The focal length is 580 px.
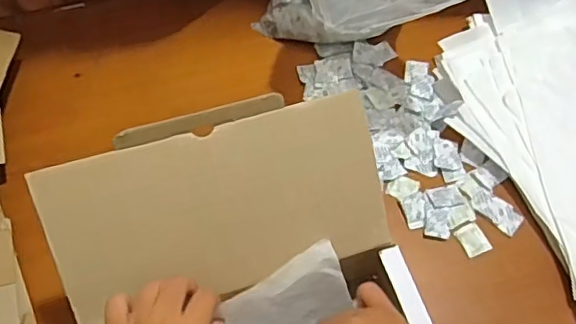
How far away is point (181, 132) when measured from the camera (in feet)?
1.514

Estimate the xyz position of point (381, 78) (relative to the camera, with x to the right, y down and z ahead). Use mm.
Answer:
(116, -104, 718)

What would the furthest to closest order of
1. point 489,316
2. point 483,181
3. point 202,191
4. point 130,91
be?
point 130,91 > point 483,181 > point 489,316 > point 202,191

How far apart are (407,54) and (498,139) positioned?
184 millimetres

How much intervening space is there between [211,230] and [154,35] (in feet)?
1.241

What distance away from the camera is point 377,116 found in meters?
0.699

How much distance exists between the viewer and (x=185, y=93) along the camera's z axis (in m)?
0.738

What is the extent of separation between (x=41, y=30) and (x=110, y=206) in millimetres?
421

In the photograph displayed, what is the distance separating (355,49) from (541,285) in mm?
356

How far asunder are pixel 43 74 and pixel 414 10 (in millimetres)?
460

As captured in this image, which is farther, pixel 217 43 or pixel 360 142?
pixel 217 43

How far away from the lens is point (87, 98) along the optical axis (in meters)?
0.715

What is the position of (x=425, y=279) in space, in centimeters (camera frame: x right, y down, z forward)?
(14.6, 12.5, 61.4)

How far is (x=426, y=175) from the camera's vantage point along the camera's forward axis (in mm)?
668

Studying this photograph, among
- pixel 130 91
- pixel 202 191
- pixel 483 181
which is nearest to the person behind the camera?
pixel 202 191

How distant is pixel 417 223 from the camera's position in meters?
0.636

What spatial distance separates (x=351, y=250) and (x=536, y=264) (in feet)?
0.764

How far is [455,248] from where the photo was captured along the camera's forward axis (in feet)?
2.052

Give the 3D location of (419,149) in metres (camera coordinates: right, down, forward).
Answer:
(0.154, -0.015, 0.673)

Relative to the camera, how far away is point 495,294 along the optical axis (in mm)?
599

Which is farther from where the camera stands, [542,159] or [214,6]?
[214,6]

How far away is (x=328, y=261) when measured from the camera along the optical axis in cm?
49.7

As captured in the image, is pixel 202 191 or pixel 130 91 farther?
pixel 130 91
